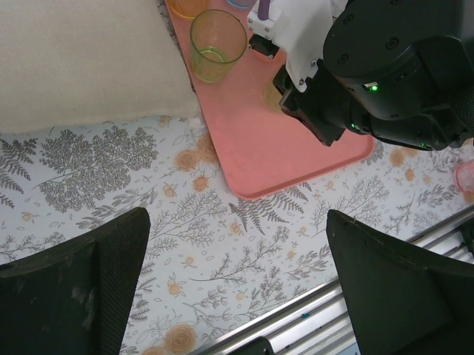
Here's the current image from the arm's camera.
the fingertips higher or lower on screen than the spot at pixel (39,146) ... lower
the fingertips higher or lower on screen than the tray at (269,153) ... lower
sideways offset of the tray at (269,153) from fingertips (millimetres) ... 49 to the right
